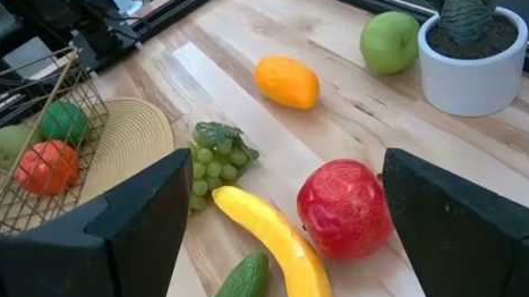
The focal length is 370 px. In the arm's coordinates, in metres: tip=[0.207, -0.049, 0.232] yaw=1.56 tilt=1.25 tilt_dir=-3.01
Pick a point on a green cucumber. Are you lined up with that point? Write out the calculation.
Green cucumber: pixel (237, 282)
Where the gripper would land if lowered straight down: below the image
Offset right in the image ≈ -0.113 m
Offset up in the image ≈ 0.066 m
Image right, in the arm's axes = (cos(yaw), sin(yaw)) = (cos(1.56), sin(1.56)) = (0.011, 1.000)
Image up, in the arm's axes = (-sin(yaw), cos(yaw)) = (-1.000, 0.011)
Move = offset right × image right + offset up × image up = -0.113 × (0.011, 1.000) + 0.066 × (-1.000, 0.011) = (-0.067, -0.112) m
Target = tip + move = (0.207, -0.049) + (-0.067, -0.112) = (0.140, -0.161) m
Distance to move = √((-0.067)² + (-0.112)²) = 0.131 m
Lined up (within 0.02 m)? 0.131 ≥ 0.02, so no
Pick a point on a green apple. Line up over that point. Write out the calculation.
Green apple: pixel (389, 41)
Where the gripper would land if lowered straight down: below the image
Offset right in the image ≈ 0.079 m
Offset up in the image ≈ 0.297 m
Image right, in the arm's axes = (cos(yaw), sin(yaw)) = (cos(1.56), sin(1.56)) = (0.011, 1.000)
Image up, in the arm's axes = (-sin(yaw), cos(yaw)) = (-1.000, 0.011)
Move = offset right × image right + offset up × image up = 0.079 × (0.011, 1.000) + 0.297 × (-1.000, 0.011) = (-0.296, 0.082) m
Target = tip + move = (0.207, -0.049) + (-0.296, 0.082) = (-0.089, 0.033) m
Distance to move = √((-0.296)² + 0.082²) = 0.307 m
Lined up before moving (within 0.02 m)? 0.307 ≥ 0.02, so no
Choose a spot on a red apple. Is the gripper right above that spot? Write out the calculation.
Red apple: pixel (343, 212)
Where the gripper would land if lowered straight down: below the image
Offset right in the image ≈ -0.009 m
Offset up in the image ≈ 0.089 m
Image right, in the arm's axes = (cos(yaw), sin(yaw)) = (cos(1.56), sin(1.56)) = (0.011, 1.000)
Image up, in the arm's axes = (-sin(yaw), cos(yaw)) = (-1.000, 0.011)
Move = offset right × image right + offset up × image up = -0.009 × (0.011, 1.000) + 0.089 × (-1.000, 0.011) = (-0.089, -0.008) m
Target = tip + move = (0.207, -0.049) + (-0.089, -0.008) = (0.118, -0.057) m
Distance to move = √((-0.089)² + (-0.008)²) = 0.089 m
Lined up (within 0.02 m)? 0.089 ≥ 0.02, so no
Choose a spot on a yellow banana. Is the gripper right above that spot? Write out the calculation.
Yellow banana: pixel (245, 208)
Where the gripper would land if lowered straight down: below the image
Offset right in the image ≈ -0.104 m
Offset up in the image ≈ 0.134 m
Image right, in the arm's axes = (cos(yaw), sin(yaw)) = (cos(1.56), sin(1.56)) = (0.011, 1.000)
Image up, in the arm's axes = (-sin(yaw), cos(yaw)) = (-1.000, 0.011)
Move = offset right × image right + offset up × image up = -0.104 × (0.011, 1.000) + 0.134 × (-1.000, 0.011) = (-0.135, -0.103) m
Target = tip + move = (0.207, -0.049) + (-0.135, -0.103) = (0.072, -0.152) m
Distance to move = √((-0.135)² + (-0.103)²) = 0.170 m
Lined up (within 0.02 m)? 0.170 ≥ 0.02, so no
